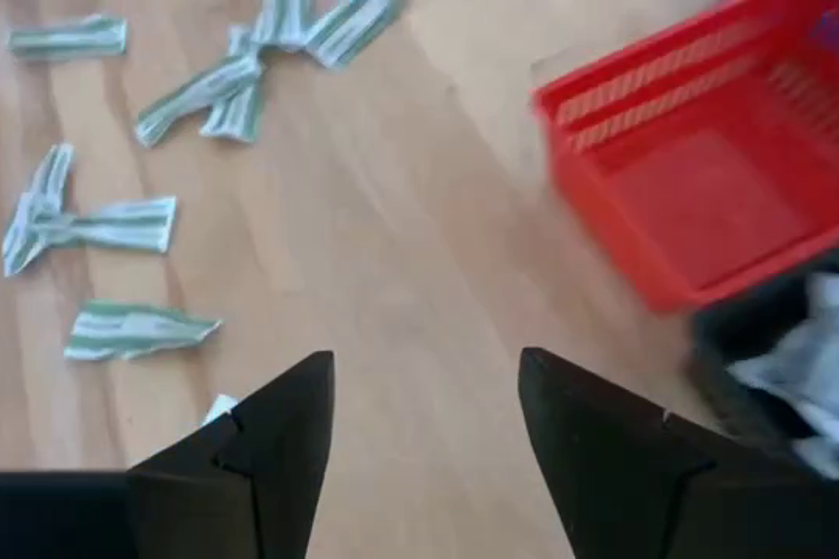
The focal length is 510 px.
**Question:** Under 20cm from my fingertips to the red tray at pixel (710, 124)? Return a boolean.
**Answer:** False

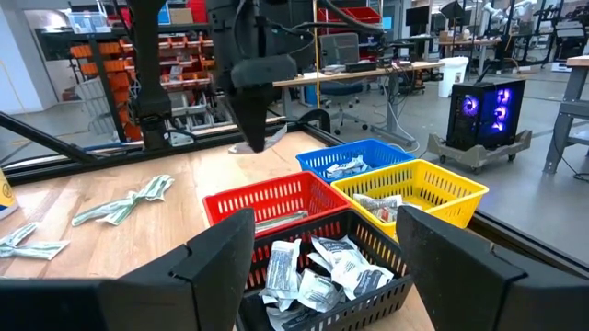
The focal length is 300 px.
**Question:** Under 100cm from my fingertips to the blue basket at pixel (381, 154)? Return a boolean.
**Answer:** True

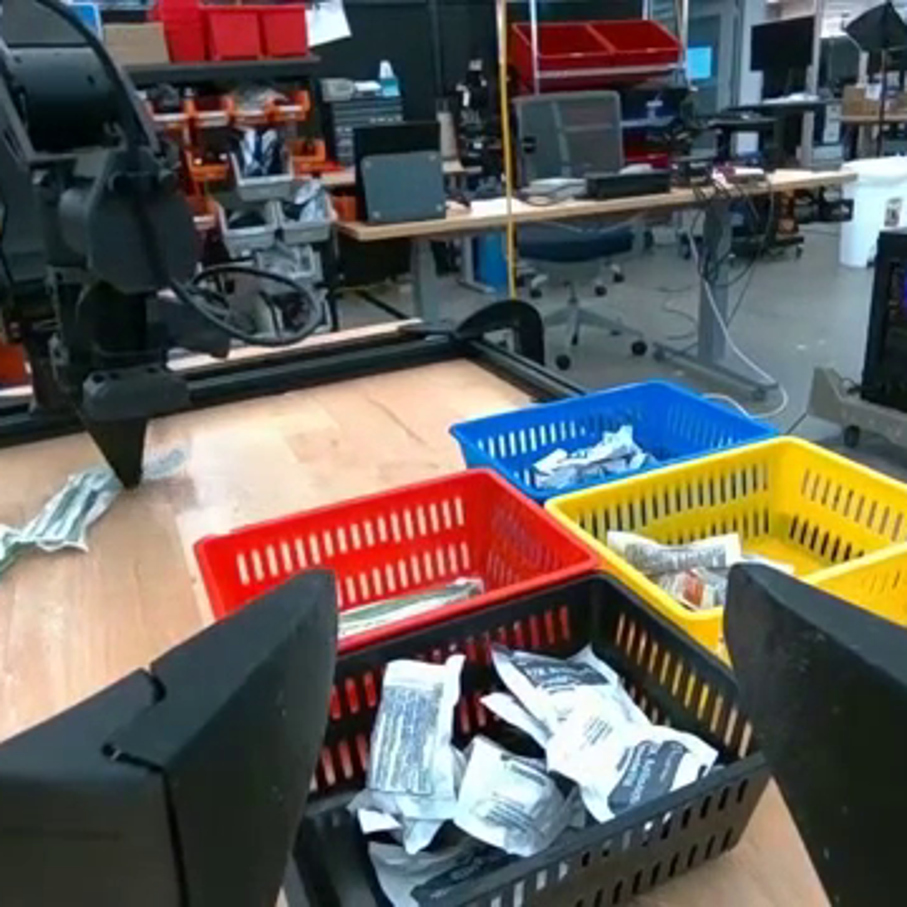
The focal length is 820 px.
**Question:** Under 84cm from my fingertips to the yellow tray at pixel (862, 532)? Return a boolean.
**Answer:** True

